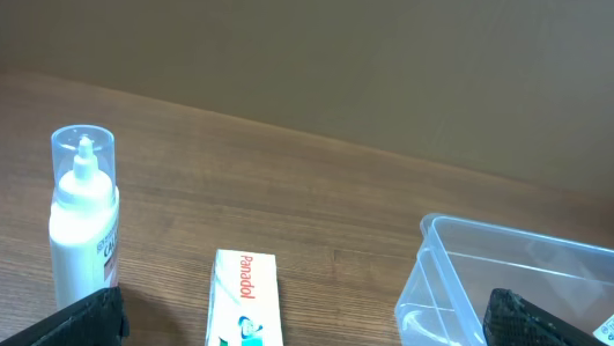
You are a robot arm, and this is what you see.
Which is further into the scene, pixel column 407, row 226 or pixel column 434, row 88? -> Pixel column 434, row 88
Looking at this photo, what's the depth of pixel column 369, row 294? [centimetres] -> 34.7 cm
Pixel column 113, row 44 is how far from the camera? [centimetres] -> 54.3 cm
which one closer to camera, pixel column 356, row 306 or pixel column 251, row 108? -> Pixel column 356, row 306
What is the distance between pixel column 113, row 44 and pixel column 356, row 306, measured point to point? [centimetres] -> 49.2 cm
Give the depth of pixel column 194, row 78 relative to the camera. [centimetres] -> 57.0 cm
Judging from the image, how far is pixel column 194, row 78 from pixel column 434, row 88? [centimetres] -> 36.8 cm
